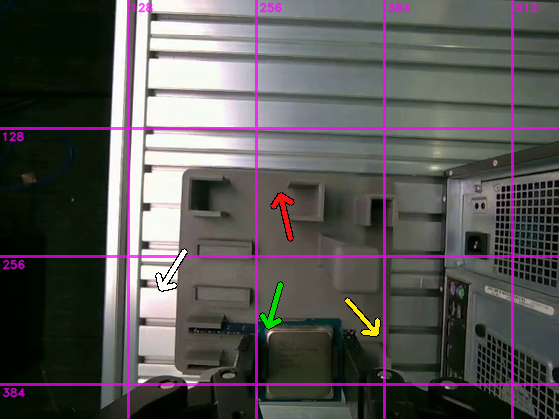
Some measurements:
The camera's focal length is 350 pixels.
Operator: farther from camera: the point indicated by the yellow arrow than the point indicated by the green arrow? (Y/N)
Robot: Y
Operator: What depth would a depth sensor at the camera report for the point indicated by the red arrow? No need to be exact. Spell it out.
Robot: Thirty-five centimetres
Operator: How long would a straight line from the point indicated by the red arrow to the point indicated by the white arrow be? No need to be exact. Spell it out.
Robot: Sixteen centimetres
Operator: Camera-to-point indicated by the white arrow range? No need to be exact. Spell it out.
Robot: Thirty-six centimetres
